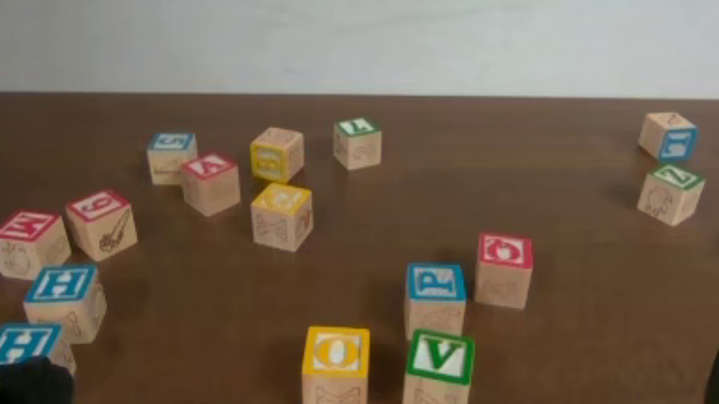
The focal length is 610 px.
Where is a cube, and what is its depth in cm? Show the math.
Location: (338, 346)
Endpoints: (303, 372), (367, 372)
Apparent size = 367 − 303 = 64 px
True size ≈ 2.9 cm
Distance from the camera = focal length × true size ÷ apparent size = 610 × 2.9 ÷ 64 = 27.6 cm
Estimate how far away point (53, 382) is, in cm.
8.8
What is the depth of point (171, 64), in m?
0.607
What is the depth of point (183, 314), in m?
0.347
